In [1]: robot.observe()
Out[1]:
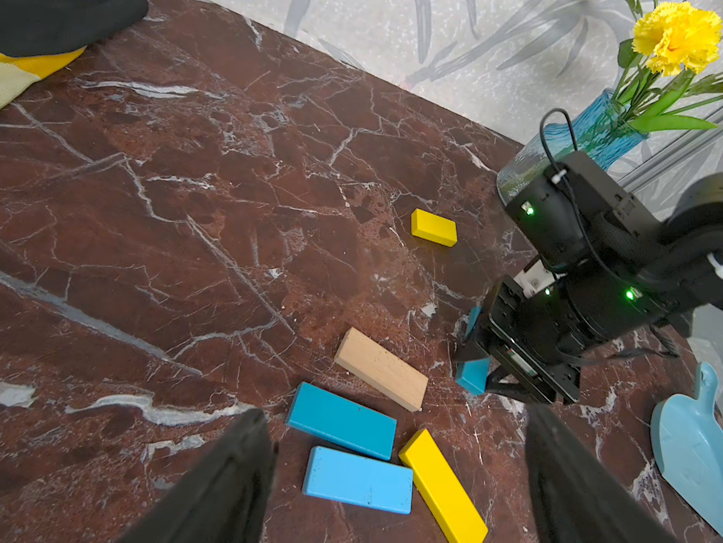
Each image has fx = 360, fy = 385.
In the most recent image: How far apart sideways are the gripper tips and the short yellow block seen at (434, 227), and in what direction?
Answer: Right: 4.9cm
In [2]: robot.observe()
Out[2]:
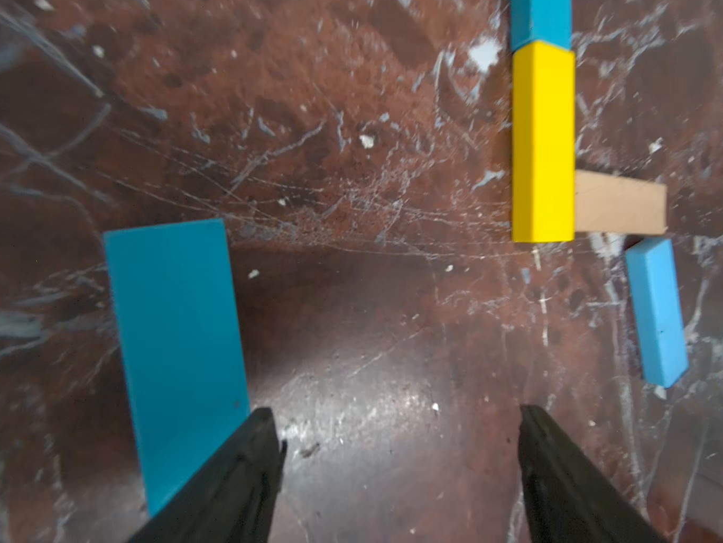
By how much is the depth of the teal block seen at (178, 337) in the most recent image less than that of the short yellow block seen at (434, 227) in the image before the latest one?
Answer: 35.2cm
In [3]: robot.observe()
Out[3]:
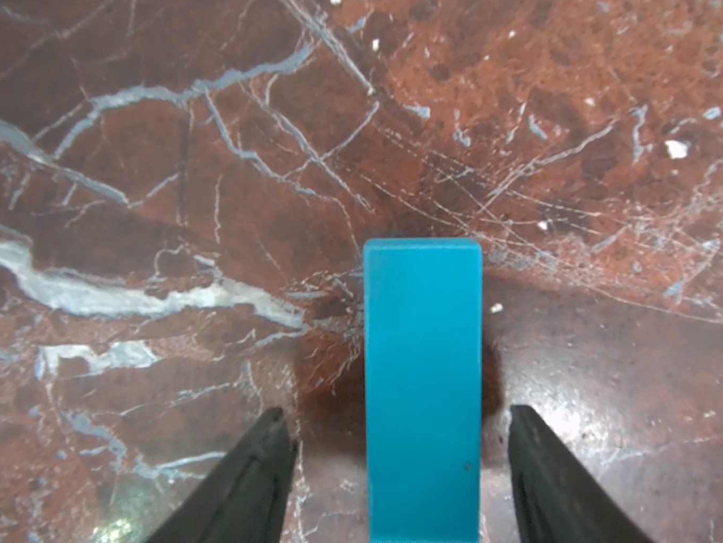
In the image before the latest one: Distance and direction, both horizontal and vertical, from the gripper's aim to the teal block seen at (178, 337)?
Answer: Left: 6.3cm, then up: 1.5cm
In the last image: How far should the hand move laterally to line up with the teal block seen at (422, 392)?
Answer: Right: 0.7cm
